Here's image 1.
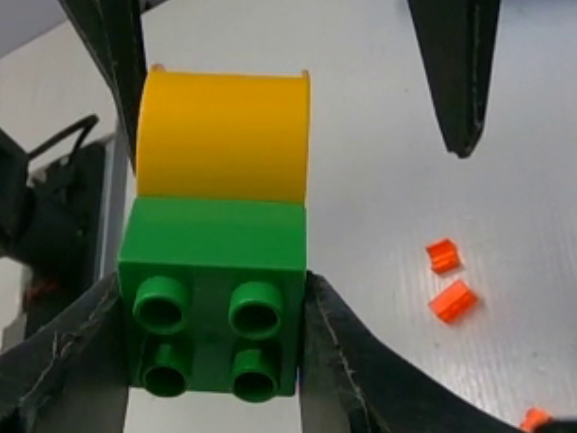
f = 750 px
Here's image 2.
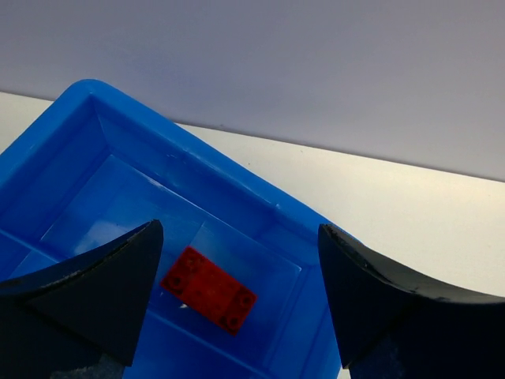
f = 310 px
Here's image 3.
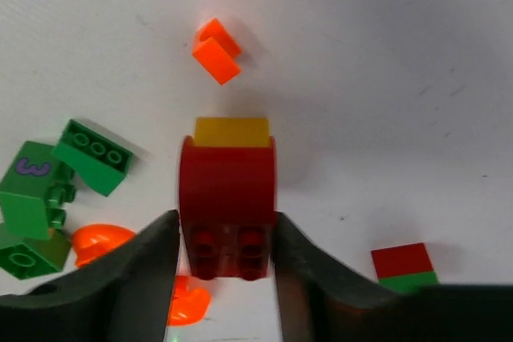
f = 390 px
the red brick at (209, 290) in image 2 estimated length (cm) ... 6.1
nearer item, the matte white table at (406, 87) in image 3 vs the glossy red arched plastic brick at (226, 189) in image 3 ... glossy red arched plastic brick
